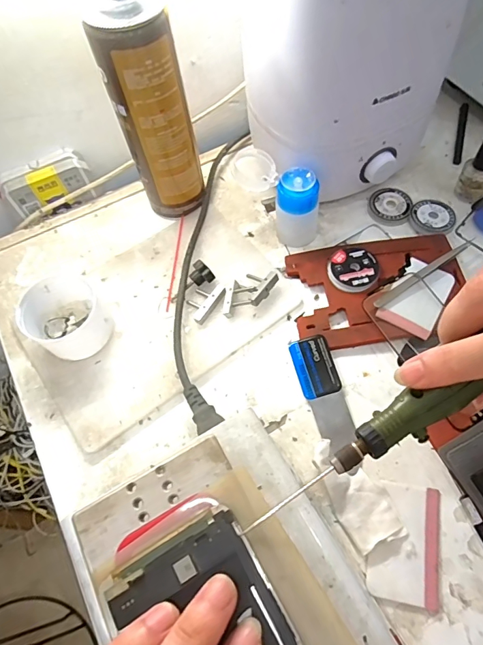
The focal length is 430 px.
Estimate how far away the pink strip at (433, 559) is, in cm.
31.6
